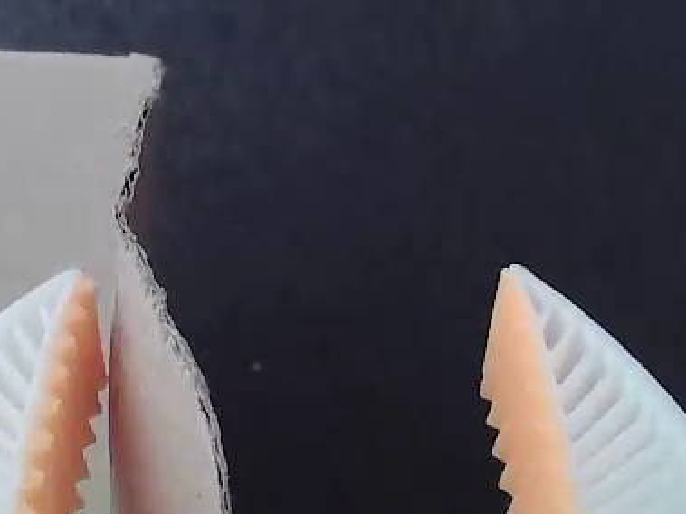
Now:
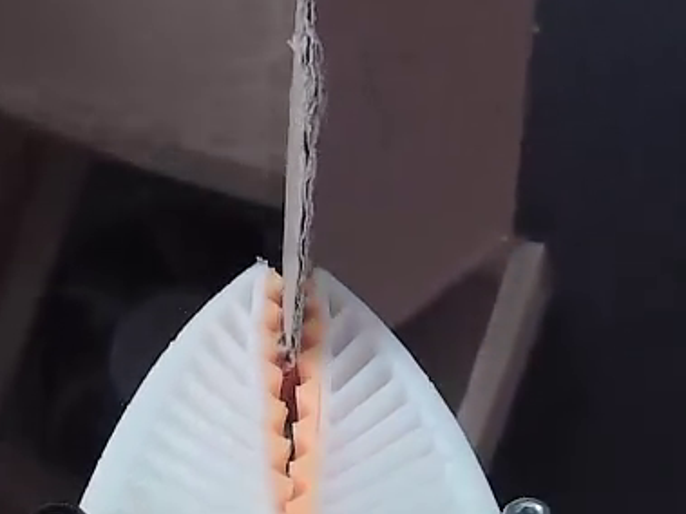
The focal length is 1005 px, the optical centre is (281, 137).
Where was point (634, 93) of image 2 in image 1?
[374, 426]
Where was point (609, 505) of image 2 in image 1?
out of view
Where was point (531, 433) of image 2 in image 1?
out of view
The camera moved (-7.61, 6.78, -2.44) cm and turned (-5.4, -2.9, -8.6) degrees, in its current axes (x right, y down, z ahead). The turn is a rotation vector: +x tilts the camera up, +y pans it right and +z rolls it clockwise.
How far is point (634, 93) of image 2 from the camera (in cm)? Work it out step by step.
In image 1: (374, 426)
Lens distortion: too large to triangulate
Depth by eye ≈ 27.6 cm
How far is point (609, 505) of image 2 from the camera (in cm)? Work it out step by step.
In image 1: out of view, so can't triangulate
Depth by eye ≈ 25.0 cm
